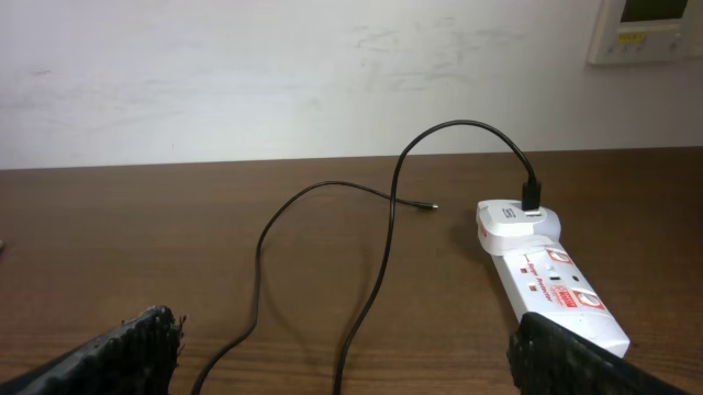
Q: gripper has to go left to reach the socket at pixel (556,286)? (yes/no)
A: No.
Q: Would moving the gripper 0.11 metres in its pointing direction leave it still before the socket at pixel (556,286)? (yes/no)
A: Yes.
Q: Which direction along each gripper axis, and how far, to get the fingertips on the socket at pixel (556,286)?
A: Right 0.174 metres / down 0.122 metres / forward 0.170 metres.
